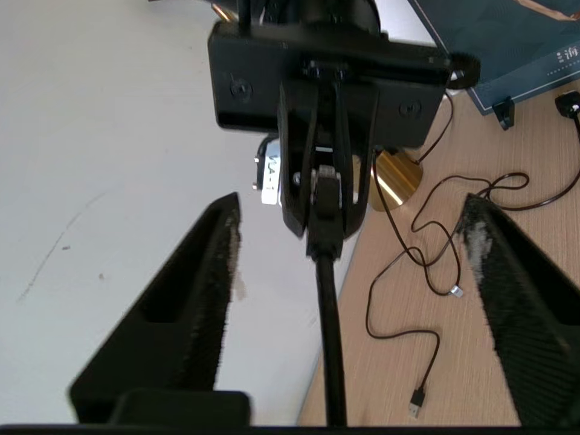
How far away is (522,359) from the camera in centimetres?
7.1

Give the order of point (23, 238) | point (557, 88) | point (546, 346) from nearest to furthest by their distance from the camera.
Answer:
point (546, 346) < point (23, 238) < point (557, 88)

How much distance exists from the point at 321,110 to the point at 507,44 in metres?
0.492

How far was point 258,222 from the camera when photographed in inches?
22.40

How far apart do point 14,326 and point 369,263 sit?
1.498 feet

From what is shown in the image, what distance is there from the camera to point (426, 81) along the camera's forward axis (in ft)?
0.591

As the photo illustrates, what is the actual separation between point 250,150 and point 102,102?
0.662 ft

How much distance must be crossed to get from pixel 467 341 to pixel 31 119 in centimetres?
52.0

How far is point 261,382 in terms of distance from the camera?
51.6 centimetres

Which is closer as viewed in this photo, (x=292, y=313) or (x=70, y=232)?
(x=70, y=232)

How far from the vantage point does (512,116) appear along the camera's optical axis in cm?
56.6

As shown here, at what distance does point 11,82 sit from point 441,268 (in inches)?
20.98

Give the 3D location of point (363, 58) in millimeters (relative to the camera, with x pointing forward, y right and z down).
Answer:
(173, 33, -70)

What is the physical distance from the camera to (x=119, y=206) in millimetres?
456

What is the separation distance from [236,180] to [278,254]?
122mm

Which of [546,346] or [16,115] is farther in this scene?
[16,115]

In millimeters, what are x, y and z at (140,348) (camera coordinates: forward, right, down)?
(62, -23, 20)

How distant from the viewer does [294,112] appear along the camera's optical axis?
161 mm

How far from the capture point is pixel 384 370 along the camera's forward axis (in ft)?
1.576

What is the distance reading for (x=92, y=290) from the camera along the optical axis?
419 mm

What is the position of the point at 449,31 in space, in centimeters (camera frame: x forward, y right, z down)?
(54.1, 22.6, -26.4)

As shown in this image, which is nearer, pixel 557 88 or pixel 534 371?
pixel 534 371

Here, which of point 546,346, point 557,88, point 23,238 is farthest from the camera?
point 557,88
